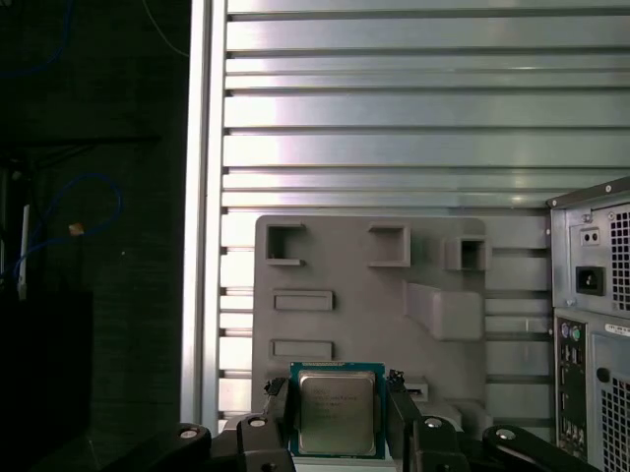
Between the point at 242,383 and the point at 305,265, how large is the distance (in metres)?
0.129

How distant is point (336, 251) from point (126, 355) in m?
1.131

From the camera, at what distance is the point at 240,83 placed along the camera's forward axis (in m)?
0.395

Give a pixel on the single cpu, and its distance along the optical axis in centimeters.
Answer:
(337, 413), 14.9 centimeters

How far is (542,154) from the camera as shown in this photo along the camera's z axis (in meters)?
0.375

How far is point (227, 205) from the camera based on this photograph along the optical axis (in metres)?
0.389

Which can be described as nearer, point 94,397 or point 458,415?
point 458,415

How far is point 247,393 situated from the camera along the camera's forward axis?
1.232ft

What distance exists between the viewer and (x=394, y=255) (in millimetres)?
368

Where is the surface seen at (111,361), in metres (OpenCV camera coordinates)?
(-0.651, 0.388, 1.248)

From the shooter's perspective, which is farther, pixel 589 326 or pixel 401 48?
pixel 401 48

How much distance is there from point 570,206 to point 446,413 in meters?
0.216

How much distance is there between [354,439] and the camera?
0.148 metres

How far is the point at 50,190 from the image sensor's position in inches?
51.13

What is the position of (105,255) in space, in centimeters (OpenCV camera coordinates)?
(-68.3, 4.5, 127.4)

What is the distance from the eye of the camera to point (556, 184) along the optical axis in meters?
0.373

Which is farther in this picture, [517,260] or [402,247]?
[517,260]

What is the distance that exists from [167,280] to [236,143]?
3.197ft
